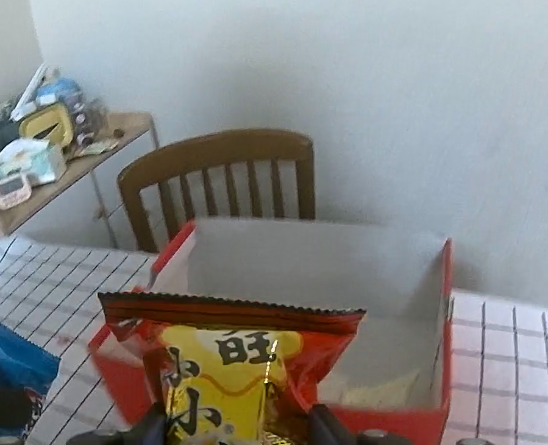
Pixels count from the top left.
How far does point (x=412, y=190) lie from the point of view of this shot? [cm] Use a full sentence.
Seen from the camera, point (x=412, y=190) lies at a depth of 117.2 centimeters.
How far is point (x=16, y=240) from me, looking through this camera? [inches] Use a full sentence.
Point (x=16, y=240) has a depth from the camera of 29.3 inches.
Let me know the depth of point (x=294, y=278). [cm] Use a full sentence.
Looking through the camera, point (x=294, y=278) is about 50.4 centimeters away.
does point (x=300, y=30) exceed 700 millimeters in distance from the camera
Yes
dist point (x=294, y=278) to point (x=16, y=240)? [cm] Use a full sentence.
The real-world distance between point (x=294, y=278) and point (x=16, y=240) is approximately 55.2 centimeters.
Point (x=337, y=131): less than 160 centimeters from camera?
Yes
